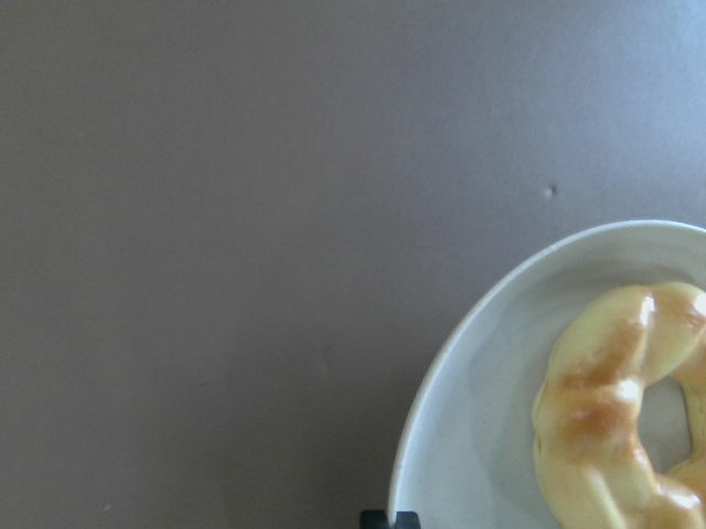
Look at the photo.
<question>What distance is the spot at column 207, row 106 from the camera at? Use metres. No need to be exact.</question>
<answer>0.17 m</answer>
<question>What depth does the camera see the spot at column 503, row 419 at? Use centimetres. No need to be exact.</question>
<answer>17 cm</answer>
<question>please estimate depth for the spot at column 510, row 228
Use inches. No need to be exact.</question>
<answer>8 in</answer>
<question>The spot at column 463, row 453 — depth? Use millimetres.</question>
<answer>173 mm</answer>
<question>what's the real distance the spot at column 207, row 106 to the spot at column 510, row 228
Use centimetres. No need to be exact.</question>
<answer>12 cm</answer>
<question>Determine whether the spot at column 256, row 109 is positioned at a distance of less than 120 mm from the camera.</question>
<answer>No</answer>
